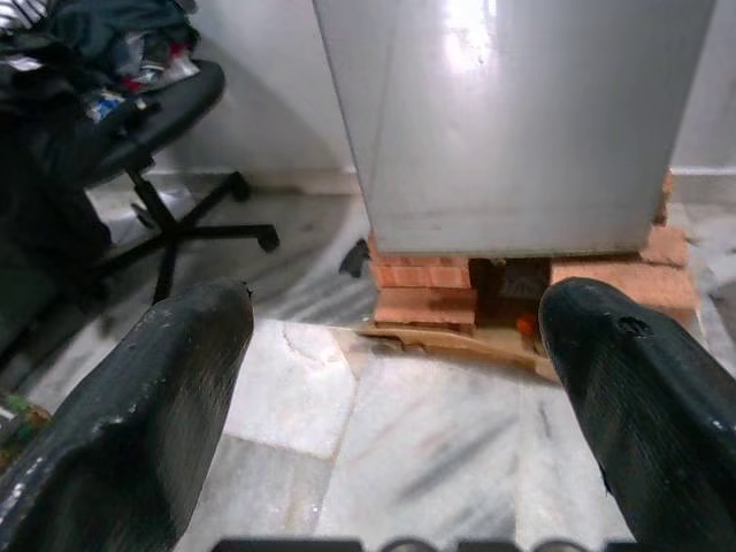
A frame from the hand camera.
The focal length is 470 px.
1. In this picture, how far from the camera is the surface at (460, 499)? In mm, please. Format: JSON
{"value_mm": 762}
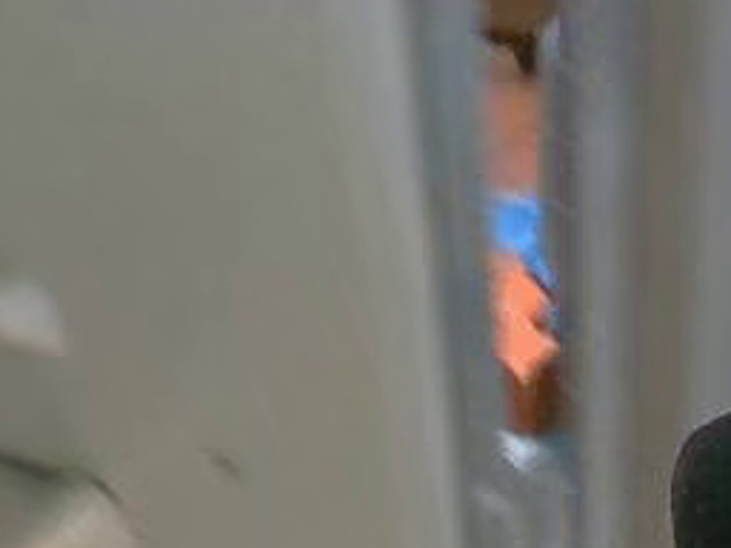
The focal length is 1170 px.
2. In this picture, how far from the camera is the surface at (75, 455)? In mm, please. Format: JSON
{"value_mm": 254}
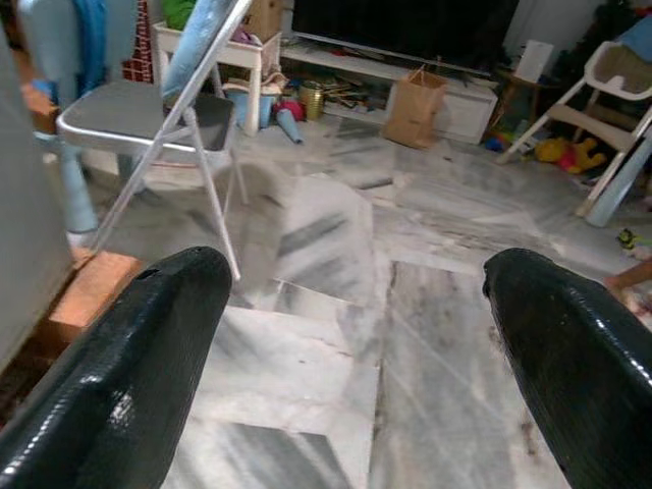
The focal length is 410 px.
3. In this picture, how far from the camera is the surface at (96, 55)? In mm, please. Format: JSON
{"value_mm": 1069}
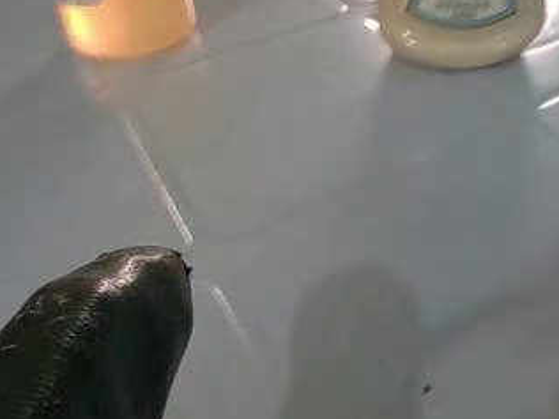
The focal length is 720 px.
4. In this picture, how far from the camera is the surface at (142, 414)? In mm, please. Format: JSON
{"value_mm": 86}
